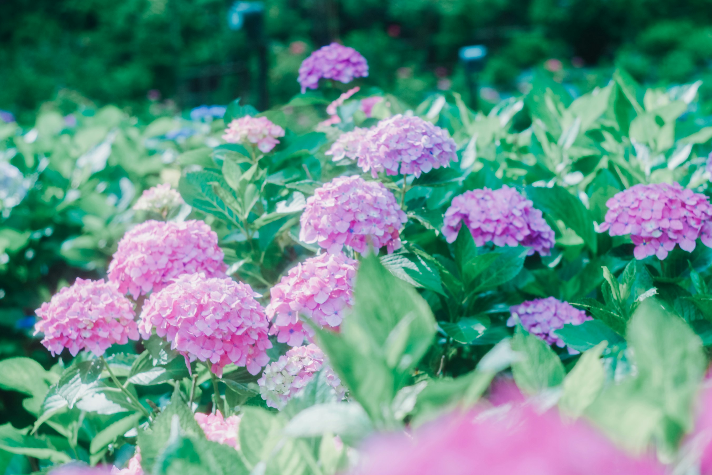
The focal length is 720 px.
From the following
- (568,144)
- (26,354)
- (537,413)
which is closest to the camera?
(537,413)

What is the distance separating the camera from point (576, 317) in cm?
134

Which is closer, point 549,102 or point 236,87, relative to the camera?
point 549,102

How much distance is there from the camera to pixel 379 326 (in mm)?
755

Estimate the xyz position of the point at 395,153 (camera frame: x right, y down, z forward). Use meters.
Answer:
(0.08, -0.16, 1.40)

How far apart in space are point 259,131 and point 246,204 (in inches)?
9.0

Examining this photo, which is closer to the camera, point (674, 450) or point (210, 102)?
point (674, 450)

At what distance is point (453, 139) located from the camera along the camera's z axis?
1.61 metres

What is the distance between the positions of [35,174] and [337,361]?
2228 mm

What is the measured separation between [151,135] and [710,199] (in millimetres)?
2242

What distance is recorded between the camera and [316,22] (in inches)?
434

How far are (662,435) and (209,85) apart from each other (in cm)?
1030

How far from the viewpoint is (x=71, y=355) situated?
1895 millimetres

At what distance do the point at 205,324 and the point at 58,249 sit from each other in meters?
1.62

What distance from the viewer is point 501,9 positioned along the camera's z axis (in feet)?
34.9

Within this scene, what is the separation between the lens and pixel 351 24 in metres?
11.2

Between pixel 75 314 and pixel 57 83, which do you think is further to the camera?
pixel 57 83

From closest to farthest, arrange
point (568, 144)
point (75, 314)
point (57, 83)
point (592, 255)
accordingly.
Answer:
1. point (75, 314)
2. point (592, 255)
3. point (568, 144)
4. point (57, 83)

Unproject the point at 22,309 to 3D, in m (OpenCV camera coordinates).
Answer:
(-1.17, 0.25, 2.53)

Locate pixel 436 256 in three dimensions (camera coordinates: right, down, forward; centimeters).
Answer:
(17, 4, 149)

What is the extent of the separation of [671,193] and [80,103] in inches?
283

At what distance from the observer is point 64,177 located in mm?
2626

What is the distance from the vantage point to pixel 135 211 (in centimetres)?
222
